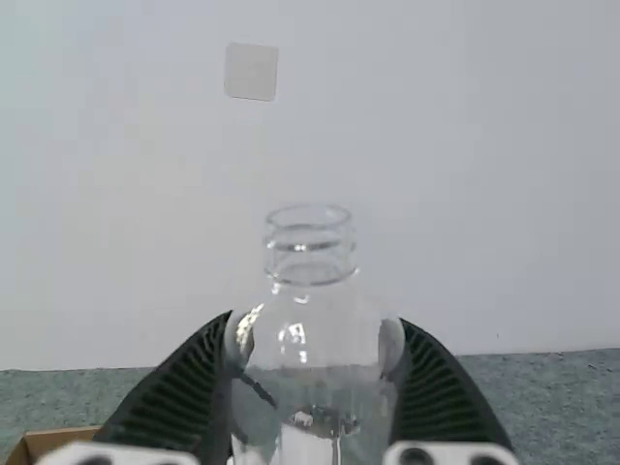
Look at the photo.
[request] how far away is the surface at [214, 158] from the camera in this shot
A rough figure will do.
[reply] ~51 cm
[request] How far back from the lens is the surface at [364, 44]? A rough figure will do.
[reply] ~49 cm
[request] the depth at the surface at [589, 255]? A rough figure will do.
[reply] ~59 cm
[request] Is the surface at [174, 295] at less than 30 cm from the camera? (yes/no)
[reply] No
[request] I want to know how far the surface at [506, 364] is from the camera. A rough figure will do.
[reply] ~59 cm
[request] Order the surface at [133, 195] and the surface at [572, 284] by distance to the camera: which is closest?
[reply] The surface at [133, 195]
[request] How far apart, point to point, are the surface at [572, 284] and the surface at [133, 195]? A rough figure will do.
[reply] ~58 cm
